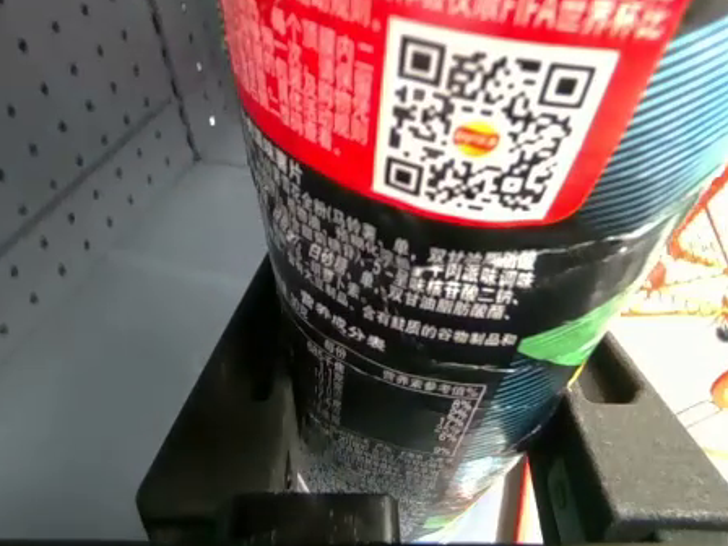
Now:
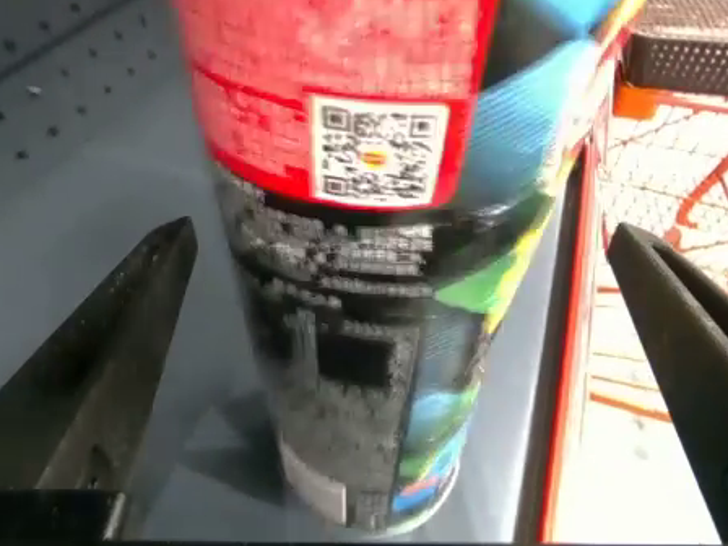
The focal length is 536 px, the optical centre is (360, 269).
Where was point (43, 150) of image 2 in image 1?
[79, 266]
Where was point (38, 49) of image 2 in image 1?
[73, 180]
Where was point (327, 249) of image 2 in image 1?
moved
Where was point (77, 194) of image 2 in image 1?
[112, 308]
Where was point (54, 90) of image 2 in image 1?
[87, 210]
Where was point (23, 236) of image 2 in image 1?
[70, 352]
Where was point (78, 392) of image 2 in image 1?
on the gripper
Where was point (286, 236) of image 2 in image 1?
moved
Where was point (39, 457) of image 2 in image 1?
on the gripper
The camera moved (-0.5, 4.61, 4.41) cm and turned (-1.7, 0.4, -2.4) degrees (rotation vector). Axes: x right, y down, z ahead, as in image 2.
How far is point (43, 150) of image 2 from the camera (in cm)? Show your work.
Match in image 1: (79, 266)
Lens distortion: small
Without the rotation = (79, 266) rotated by (1.7, -0.4, 2.4) degrees = (75, 238)
Disparity in y = 238 − 150 = 88 px
Pixels from centre = 238 − 269 = -31 px
Depth = (focal length × move down − pixels from centre × move ahead) ÷ disparity = (536 × 4.61 − (-31) × 4.41) ÷ 88 = (2470.96 − (-136.71)) ÷ 88 = 2607.67 ÷ 88 = 29.6 cm
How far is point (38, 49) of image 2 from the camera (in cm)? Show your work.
Match in image 1: (73, 180)
Lens distortion: small
Without the rotation = (73, 180) rotated by (1.7, -0.4, 2.4) degrees = (71, 151)
Disparity in y = 151 − 49 = 102 px
Pixels from centre = 151 − 269 = -118 px
Depth = (focal length × move down − pixels from centre × move ahead) ÷ disparity = (536 × 4.61 − (-118) × 4.41) ÷ 102 = (2470.96 − (-520.38)) ÷ 102 = 2991.34 ÷ 102 = 29.3 cm
